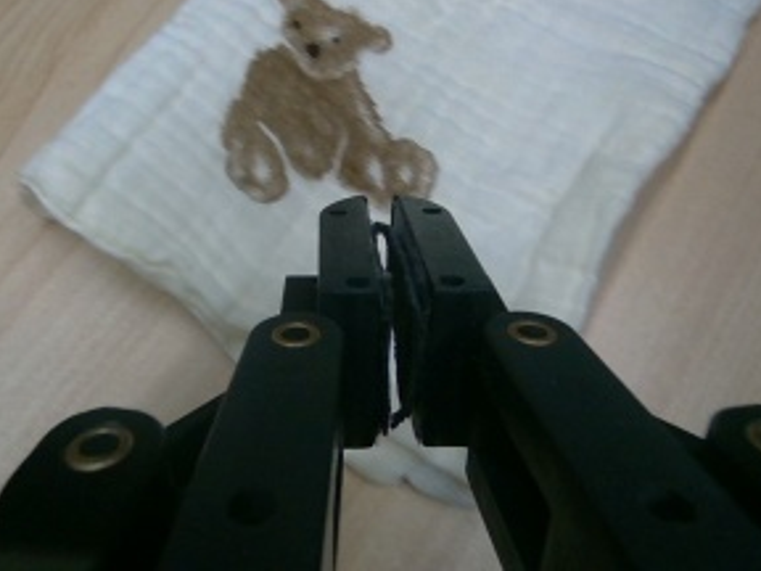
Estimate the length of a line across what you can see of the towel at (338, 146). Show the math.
Physical size ≈ 19.2 cm
Endpoints: (46, 146), (675, 146)
Size in the image = 675 − 46 = 629 px
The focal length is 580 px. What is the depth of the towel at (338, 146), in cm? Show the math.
Distance = focal length × physical size / size in the image = 580 × 19.2 / 629 = 17.7 cm
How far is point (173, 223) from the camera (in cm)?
16.1
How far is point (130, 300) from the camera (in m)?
0.152
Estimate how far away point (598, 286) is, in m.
0.161
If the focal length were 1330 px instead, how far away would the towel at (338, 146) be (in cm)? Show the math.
Distance = focal length × physical size / size in the image = 1330 × 19.2 / 629 = 40.6 cm
